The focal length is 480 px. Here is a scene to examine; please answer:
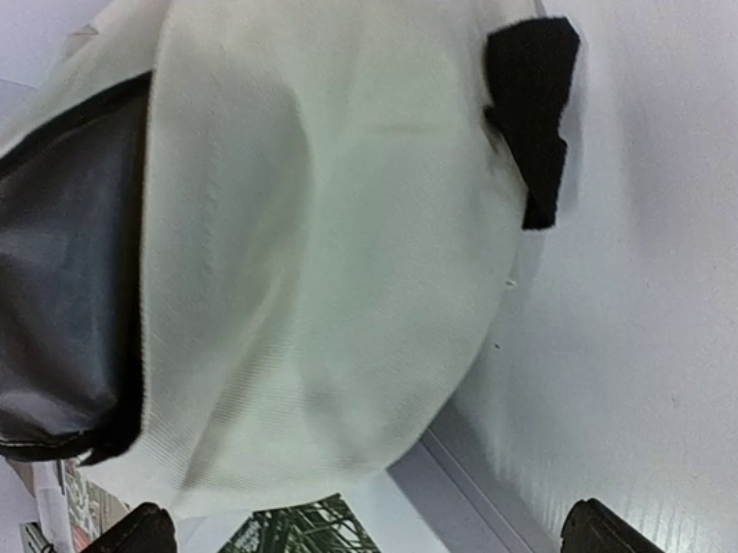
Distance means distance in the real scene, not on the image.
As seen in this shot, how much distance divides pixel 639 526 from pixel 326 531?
14.1cm

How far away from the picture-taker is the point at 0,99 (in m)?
0.614

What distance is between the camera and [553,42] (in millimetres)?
139

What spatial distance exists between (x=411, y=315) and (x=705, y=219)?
0.099 meters

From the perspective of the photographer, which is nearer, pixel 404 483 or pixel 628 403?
pixel 628 403

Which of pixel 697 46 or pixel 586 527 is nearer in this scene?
pixel 586 527

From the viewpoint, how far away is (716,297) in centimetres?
11.9

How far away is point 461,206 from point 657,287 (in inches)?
2.74

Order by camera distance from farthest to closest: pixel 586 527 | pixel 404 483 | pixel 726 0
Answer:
pixel 404 483, pixel 726 0, pixel 586 527

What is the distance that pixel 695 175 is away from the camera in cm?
12.6

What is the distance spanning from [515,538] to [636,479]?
1.98 inches

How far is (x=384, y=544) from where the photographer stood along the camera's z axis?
0.183 metres

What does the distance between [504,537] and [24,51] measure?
2.798 feet

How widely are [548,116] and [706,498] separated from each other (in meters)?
0.131

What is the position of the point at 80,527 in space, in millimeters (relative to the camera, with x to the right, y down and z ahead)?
(-280, 240, 357)

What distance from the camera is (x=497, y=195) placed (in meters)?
0.131

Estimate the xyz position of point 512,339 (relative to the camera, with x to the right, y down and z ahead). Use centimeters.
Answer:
(5.0, 2.2, 16.1)

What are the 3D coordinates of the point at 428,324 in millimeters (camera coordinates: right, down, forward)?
(17, 14, 134)

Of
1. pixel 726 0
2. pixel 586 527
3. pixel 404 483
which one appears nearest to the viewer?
pixel 586 527

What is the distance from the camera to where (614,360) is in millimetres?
138

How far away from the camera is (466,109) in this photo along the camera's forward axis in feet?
0.407

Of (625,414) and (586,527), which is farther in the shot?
(625,414)

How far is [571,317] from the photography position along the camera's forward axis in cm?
14.8
